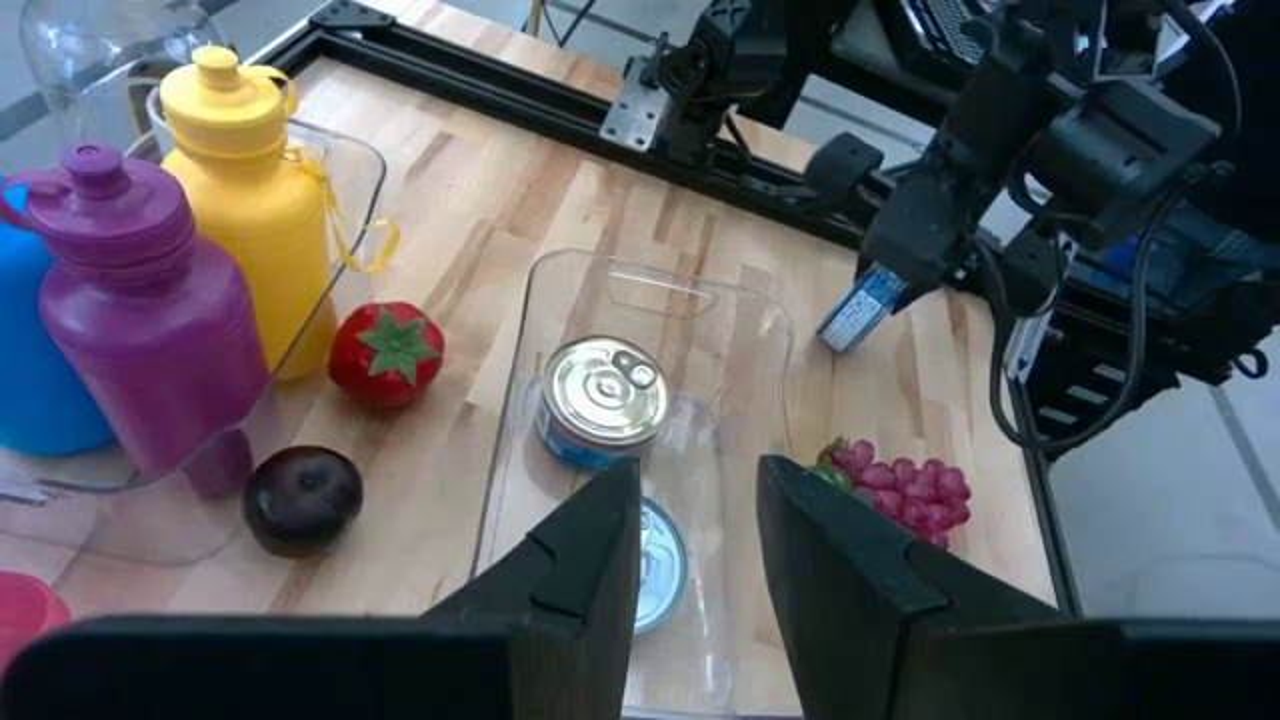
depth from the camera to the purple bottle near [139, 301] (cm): 25.4
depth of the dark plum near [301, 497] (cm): 32.0
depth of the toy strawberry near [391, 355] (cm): 37.8
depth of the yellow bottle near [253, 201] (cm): 30.7
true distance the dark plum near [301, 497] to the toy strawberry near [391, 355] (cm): 9.5
